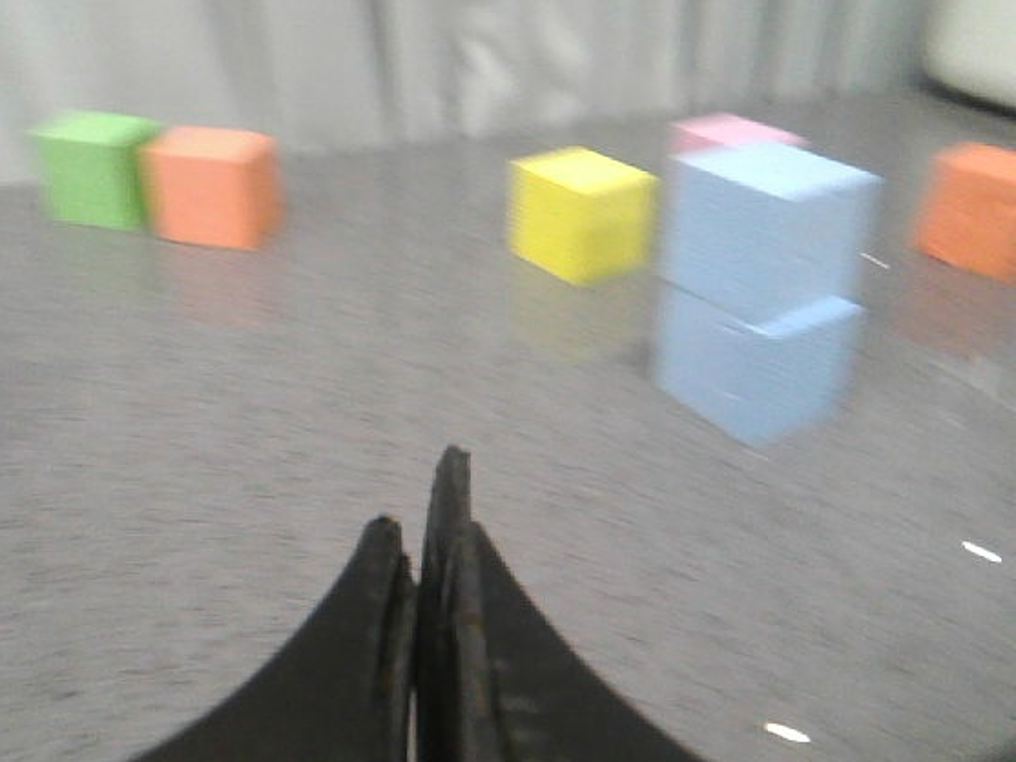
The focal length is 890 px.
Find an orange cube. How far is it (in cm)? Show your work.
Pixel: (210, 179)
Opposite edges: (210, 128), (210, 245)
Span in the image = 245 − 128 = 117 px
Real span ≈ 7.9 cm
Distance from the camera = focal length × real span ÷ span in the image = 890 × 7.9 ÷ 117 = 60.1 cm
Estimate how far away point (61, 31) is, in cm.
65.9
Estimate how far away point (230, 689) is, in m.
0.298
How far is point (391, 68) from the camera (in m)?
0.757
